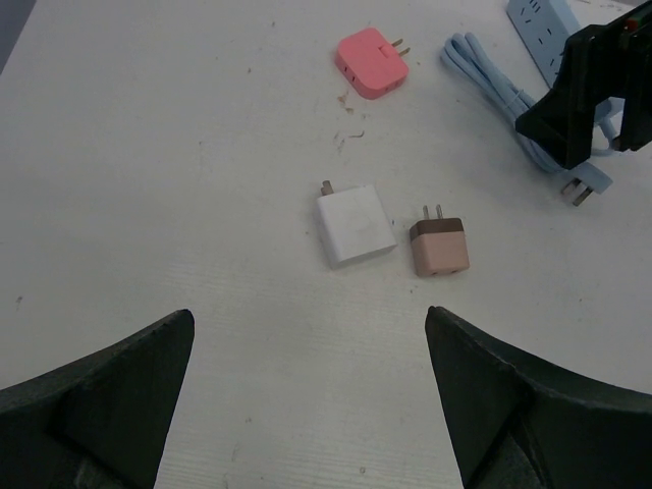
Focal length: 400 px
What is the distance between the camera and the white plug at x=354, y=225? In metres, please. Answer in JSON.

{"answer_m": 0.315}

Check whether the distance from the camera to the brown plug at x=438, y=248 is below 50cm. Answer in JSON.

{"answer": true}

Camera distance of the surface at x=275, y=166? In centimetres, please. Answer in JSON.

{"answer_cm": 35.2}

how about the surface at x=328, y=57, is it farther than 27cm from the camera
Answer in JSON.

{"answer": true}

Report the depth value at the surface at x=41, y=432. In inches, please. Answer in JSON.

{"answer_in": 2.7}

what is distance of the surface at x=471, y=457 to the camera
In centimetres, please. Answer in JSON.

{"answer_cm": 10.4}

